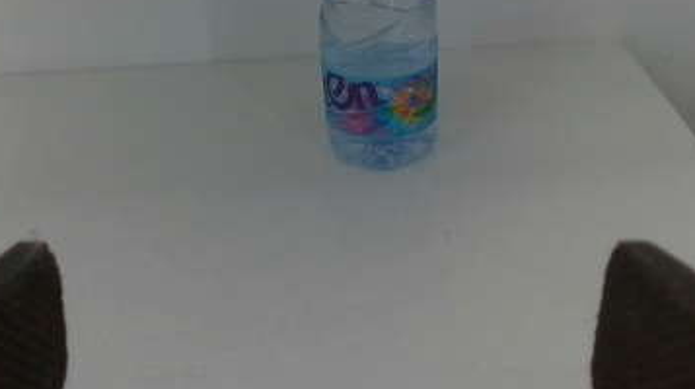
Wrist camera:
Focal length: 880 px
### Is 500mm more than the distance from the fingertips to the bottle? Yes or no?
yes

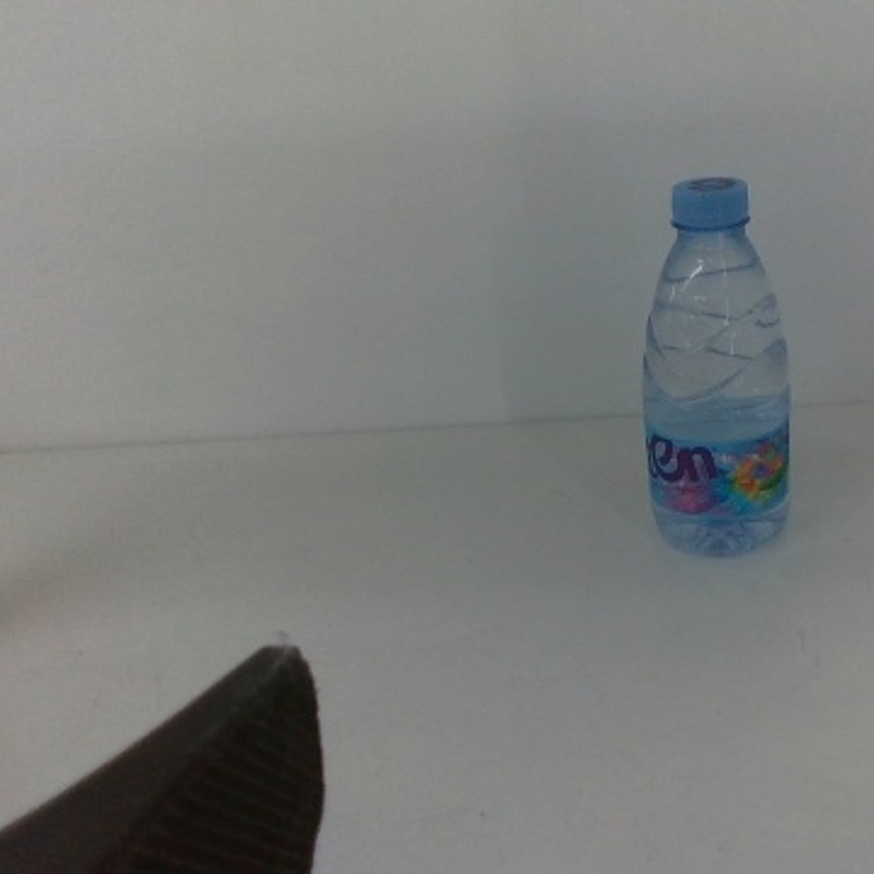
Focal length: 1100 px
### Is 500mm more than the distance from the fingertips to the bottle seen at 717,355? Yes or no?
yes

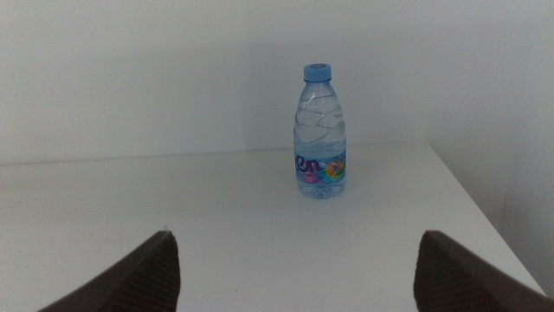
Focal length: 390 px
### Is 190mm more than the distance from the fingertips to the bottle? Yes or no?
no

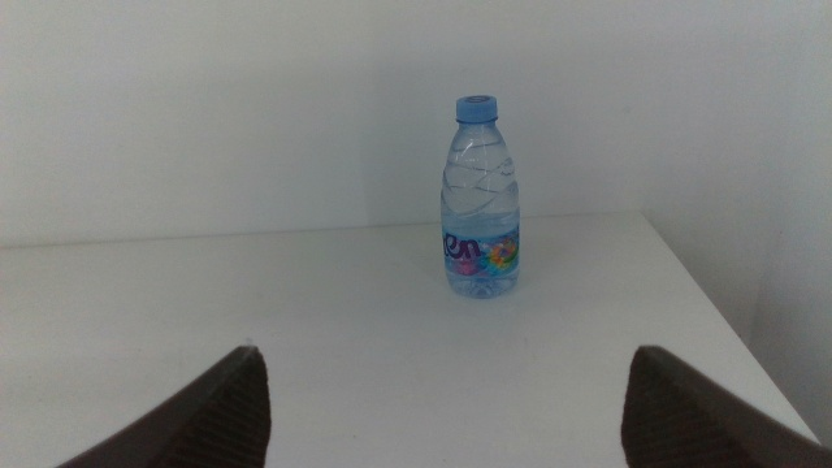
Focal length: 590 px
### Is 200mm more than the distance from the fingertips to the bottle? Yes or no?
no

